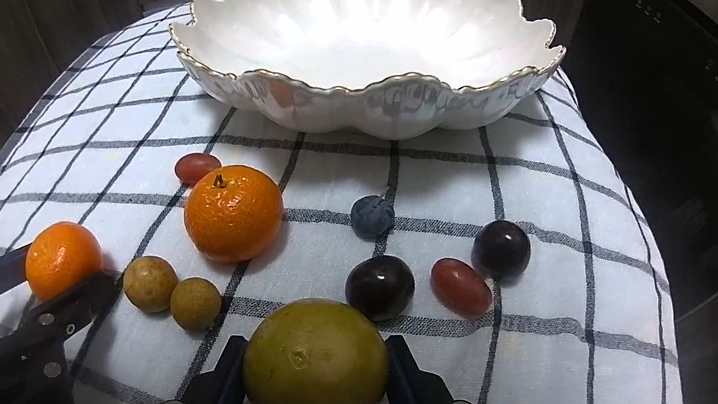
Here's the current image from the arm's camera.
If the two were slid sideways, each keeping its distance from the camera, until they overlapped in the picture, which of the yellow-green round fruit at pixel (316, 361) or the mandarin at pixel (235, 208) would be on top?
the yellow-green round fruit
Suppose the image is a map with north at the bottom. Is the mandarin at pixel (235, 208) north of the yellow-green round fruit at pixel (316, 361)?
no
